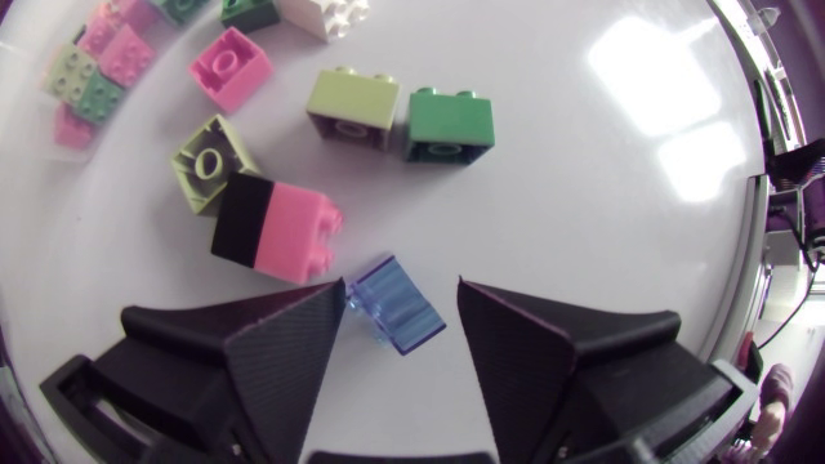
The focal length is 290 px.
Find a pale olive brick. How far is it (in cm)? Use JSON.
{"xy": [210, 161], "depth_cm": 10.7}
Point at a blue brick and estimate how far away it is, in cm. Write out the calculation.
Pixel: (395, 304)
Opposite edges: (375, 322), (418, 289)
Size in the image = √((418 - 375)² + (322 - 289)²) = 54 px
Actual size ≈ 1.8 cm
Depth = focal length · actual size / size in the image = 290 · 1.8 / 54 = 9.7 cm
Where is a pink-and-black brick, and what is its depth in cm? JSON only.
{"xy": [273, 228], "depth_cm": 9.3}
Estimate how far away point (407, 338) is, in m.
0.092
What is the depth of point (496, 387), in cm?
6.7
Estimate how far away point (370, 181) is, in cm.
12.7
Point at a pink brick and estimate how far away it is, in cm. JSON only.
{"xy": [230, 67], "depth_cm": 10.7}
